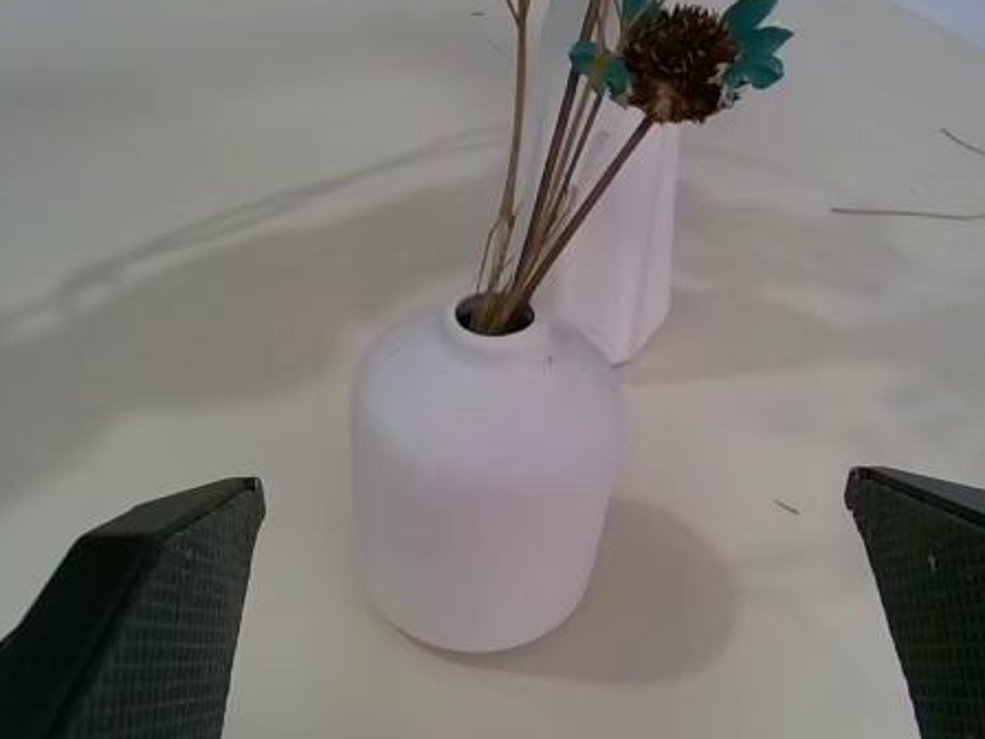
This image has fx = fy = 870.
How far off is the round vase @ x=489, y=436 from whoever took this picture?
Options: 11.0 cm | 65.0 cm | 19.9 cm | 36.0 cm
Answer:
19.9 cm
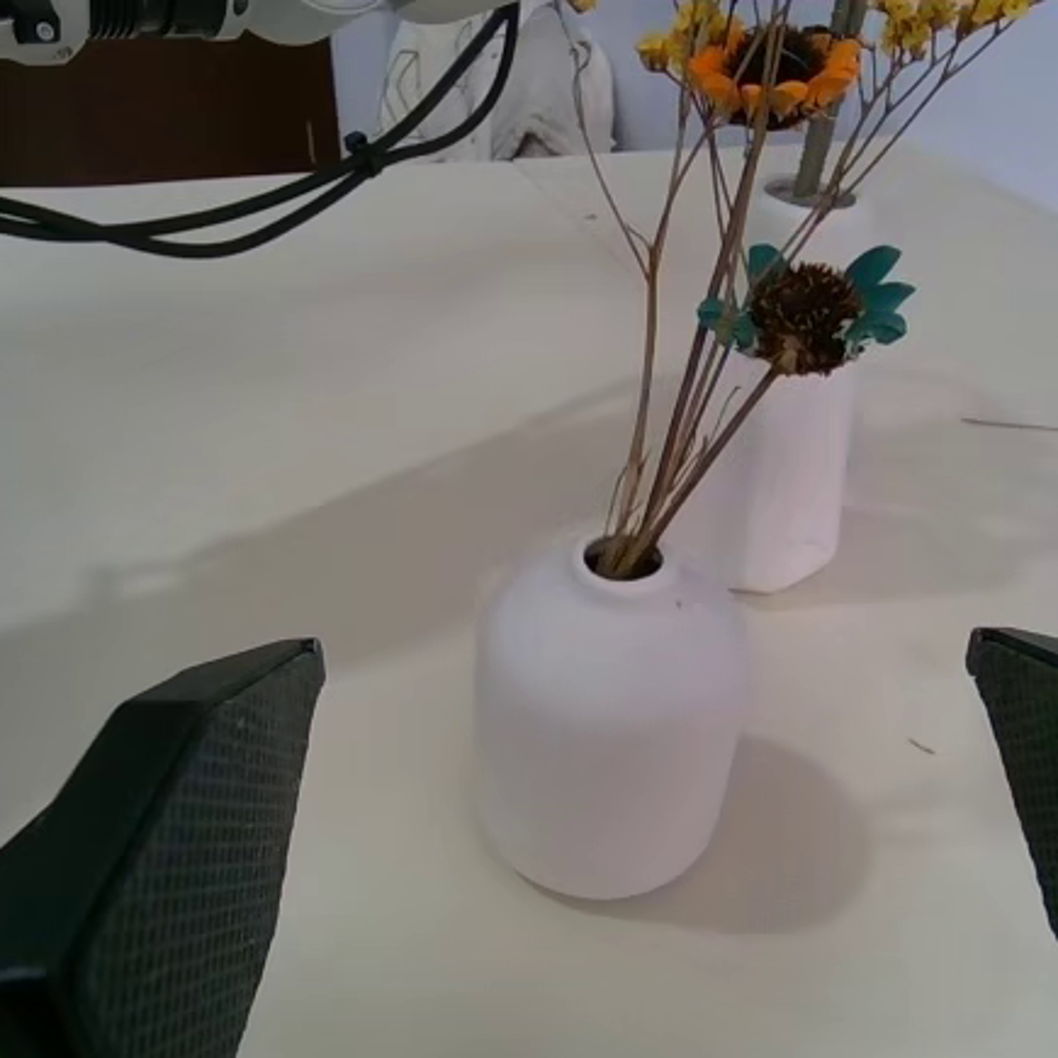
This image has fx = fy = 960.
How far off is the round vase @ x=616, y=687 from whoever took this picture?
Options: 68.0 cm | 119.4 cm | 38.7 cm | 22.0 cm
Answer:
22.0 cm
